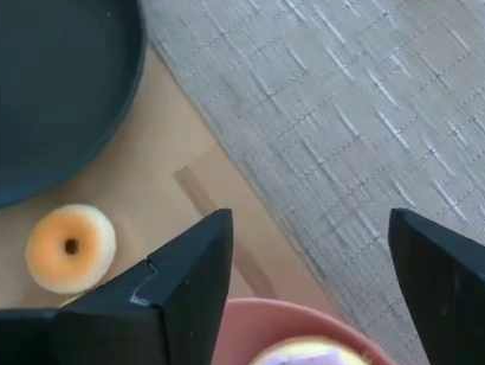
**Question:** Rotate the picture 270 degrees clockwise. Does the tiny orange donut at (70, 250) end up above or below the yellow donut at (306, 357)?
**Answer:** below

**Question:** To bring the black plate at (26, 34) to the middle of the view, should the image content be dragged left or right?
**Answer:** right

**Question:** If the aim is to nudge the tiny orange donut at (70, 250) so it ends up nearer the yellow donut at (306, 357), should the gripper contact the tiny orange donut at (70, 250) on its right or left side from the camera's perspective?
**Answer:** left

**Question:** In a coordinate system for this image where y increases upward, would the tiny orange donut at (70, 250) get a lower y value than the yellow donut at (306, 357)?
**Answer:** no

